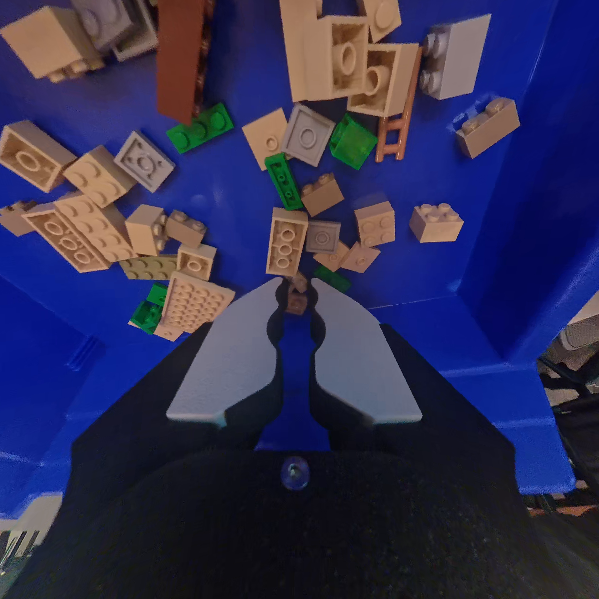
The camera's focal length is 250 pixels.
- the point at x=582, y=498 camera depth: 1271 mm
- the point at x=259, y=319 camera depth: 96 mm
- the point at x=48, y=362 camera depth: 161 mm
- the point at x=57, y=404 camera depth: 162 mm
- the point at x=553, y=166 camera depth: 86 mm
